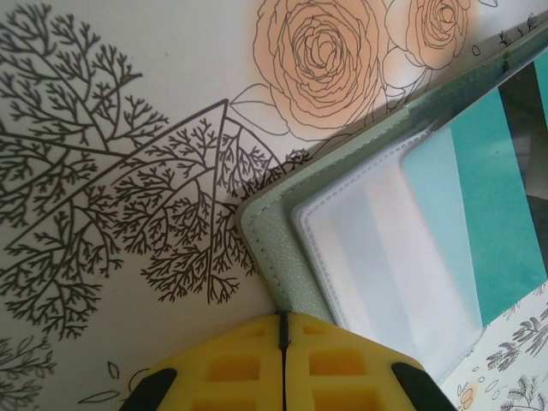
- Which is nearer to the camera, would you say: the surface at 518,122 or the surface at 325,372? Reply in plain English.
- the surface at 325,372
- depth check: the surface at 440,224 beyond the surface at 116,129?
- yes
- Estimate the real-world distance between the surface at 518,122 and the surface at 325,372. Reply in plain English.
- Around 10.4 cm.
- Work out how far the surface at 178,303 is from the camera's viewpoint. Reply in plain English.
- The depth is 7.8 cm.
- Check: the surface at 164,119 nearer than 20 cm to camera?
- yes
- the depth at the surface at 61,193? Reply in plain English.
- 6.2 cm or so.
